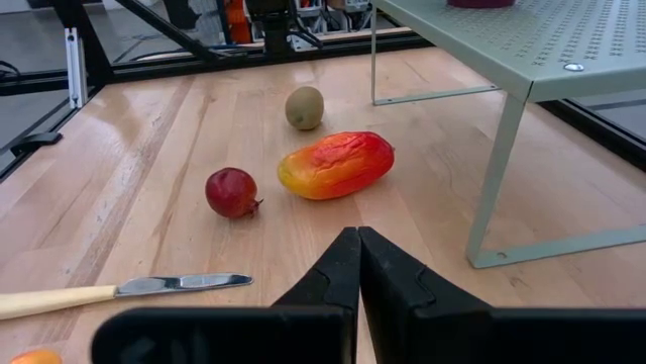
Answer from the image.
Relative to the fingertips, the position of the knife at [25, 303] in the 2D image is lower.
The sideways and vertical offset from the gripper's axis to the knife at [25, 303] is 24.5 cm left and 12.2 cm down.
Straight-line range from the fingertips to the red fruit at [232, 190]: 21.8 cm.
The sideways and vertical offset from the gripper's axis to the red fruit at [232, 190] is 9.8 cm left and 5.8 cm down.
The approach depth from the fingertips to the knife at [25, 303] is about 10.6 cm.
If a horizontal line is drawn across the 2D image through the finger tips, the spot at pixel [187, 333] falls below it.
